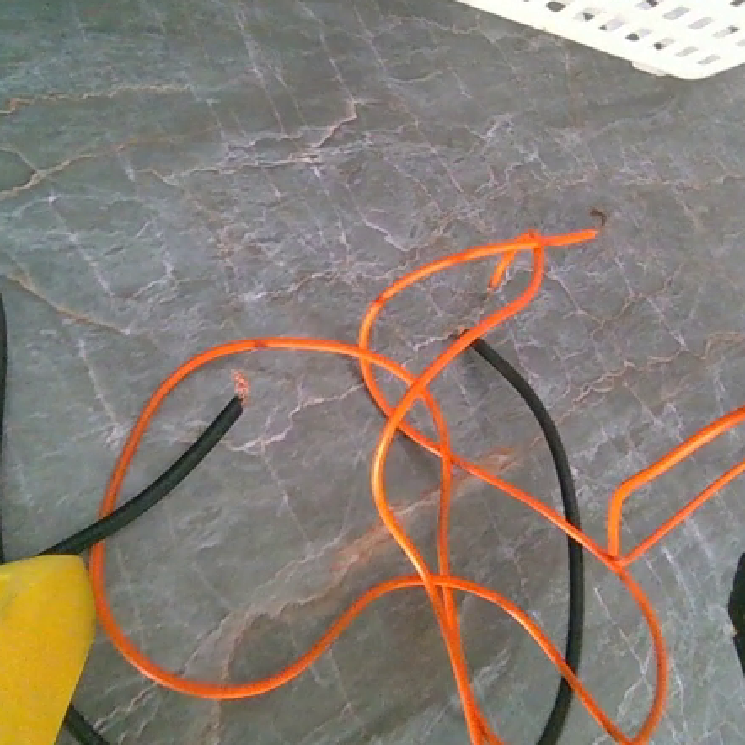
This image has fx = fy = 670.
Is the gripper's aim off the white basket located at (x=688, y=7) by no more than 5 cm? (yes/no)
no
